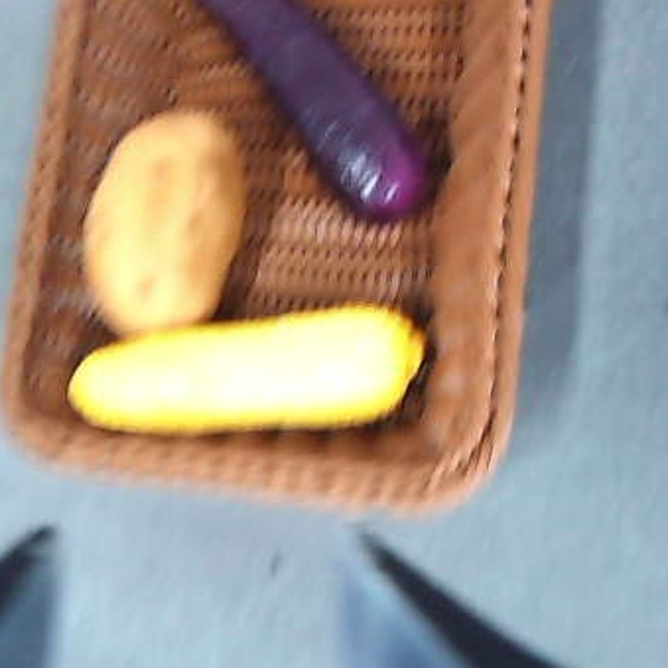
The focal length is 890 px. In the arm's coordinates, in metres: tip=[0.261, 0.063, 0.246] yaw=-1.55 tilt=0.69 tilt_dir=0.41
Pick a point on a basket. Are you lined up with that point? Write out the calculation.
Basket: pixel (475, 237)
Where the gripper would land, going straight down: (388, 588)
Offset right in the image ≈ 0.042 m
Offset up in the image ≈ 0.120 m
Image right, in the arm's axes = (cos(yaw), sin(yaw)) = (cos(-1.55), sin(-1.55)) = (0.021, -1.000)
Image up, in the arm's axes = (-sin(yaw), cos(yaw)) = (1.000, 0.021)
Move = offset right * image right + offset up * image up = 0.042 * (0.021, -1.000) + 0.120 * (1.000, 0.021) = (0.121, -0.039) m
Goal = tip + move = (0.261, 0.063) + (0.121, -0.039) = (0.382, 0.024) m
Length of the move = sqrt(0.121^2 + (-0.039)^2) = 0.127 m
Lined up (within 0.02 m)? 0.127 >= 0.02, so no
